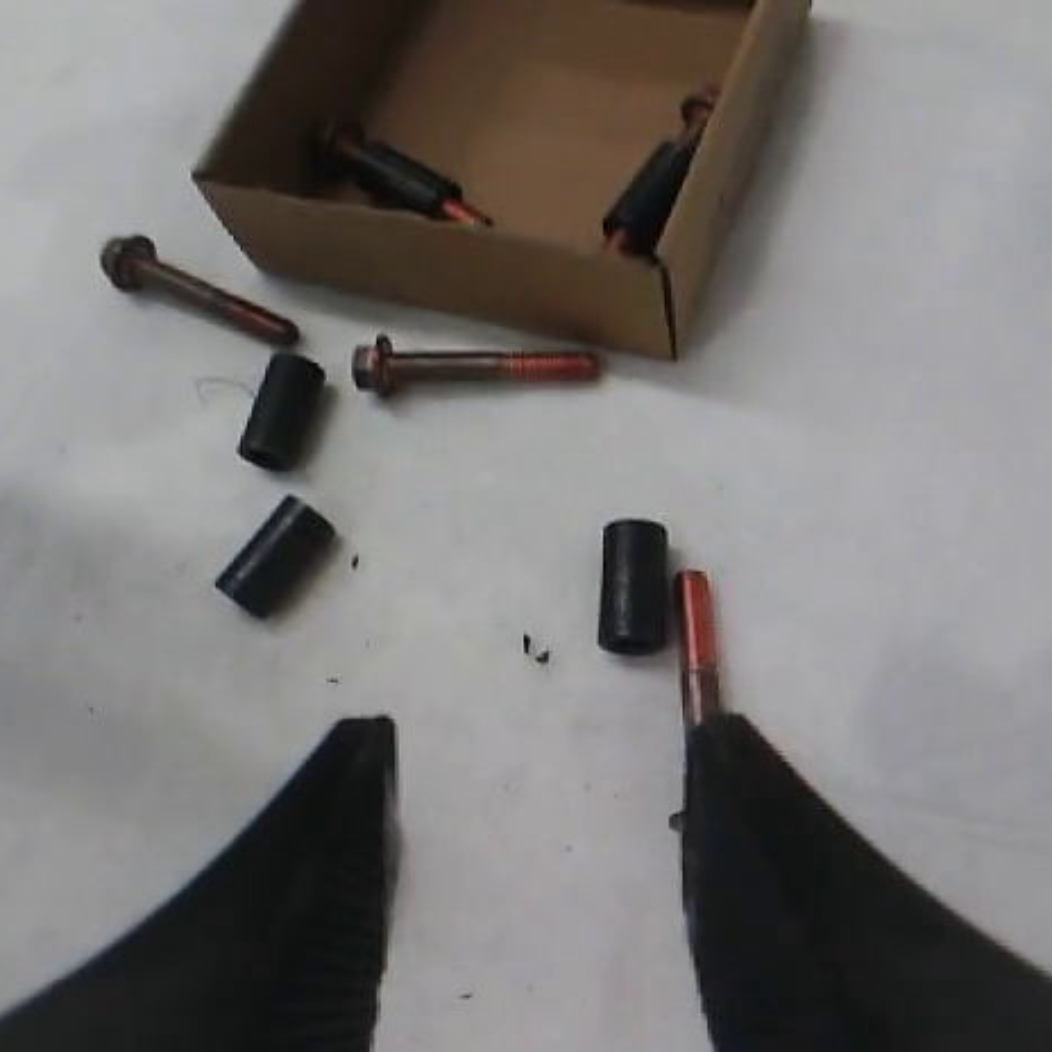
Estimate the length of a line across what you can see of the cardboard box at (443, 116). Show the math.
Physical span ≈ 15.4 cm
Edge pixels: (252, 75), (744, 182)
Span in the image = √((744 - 252)² + (182 - 75)²) = 504 px
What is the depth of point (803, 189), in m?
0.350
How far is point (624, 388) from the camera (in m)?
0.329
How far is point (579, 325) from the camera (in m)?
0.328
